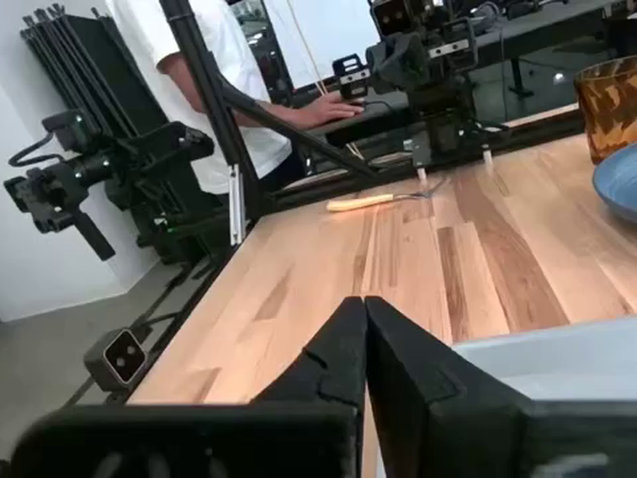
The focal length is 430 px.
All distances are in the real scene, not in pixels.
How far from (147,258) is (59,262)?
0.62 m

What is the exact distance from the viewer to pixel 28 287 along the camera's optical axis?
131.28 inches

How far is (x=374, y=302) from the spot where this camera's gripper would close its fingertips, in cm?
1.0

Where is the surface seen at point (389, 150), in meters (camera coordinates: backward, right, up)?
(-0.910, 0.151, 0.187)

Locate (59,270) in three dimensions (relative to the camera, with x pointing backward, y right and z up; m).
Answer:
(-3.216, -1.936, -0.233)

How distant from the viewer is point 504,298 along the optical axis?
374 mm

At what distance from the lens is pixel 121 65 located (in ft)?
9.23

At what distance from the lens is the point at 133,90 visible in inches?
111.92

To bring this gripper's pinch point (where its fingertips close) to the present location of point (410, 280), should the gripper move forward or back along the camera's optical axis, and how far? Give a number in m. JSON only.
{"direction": "forward", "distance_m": 0.342}

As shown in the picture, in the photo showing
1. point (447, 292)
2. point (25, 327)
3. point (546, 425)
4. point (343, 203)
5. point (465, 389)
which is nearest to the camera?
point (546, 425)

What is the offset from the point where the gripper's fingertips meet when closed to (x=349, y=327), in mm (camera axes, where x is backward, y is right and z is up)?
(24, -6, 2)

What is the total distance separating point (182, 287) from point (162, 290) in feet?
0.55

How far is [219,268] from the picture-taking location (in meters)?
0.66

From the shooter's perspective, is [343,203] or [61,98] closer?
[343,203]

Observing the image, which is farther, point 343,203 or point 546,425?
point 343,203

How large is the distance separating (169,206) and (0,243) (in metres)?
3.07

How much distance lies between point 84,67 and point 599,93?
2899 millimetres

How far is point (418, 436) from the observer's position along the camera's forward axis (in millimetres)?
63

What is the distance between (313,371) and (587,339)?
0.913 feet

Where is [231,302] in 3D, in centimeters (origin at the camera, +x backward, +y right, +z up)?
(-54.4, -10.9, -8.0)

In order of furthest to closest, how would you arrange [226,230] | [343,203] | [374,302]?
[226,230] > [343,203] > [374,302]

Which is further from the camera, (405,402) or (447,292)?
(447,292)

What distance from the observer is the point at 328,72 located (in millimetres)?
3084

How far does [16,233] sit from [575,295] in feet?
12.02

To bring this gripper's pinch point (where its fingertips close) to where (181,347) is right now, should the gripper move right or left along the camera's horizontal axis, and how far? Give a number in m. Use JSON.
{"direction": "left", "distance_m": 0.166}

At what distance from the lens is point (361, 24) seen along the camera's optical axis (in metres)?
2.98

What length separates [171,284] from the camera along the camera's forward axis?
10.183 ft
